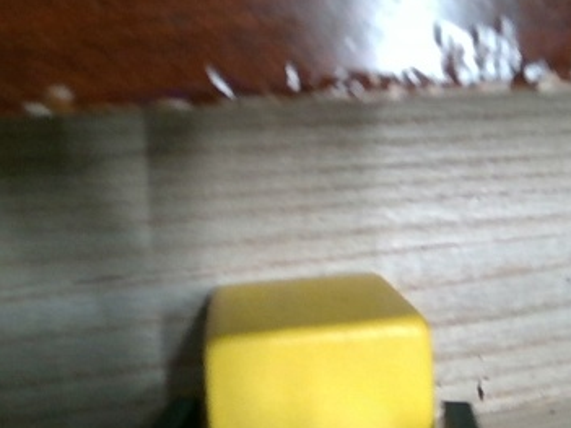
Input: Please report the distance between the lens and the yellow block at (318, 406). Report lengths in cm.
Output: ~13.5 cm
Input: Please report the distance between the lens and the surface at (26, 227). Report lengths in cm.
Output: ~17.6 cm
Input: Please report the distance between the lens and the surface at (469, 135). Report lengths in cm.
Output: ~18.3 cm
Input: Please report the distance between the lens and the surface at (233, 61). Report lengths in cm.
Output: ~9.1 cm
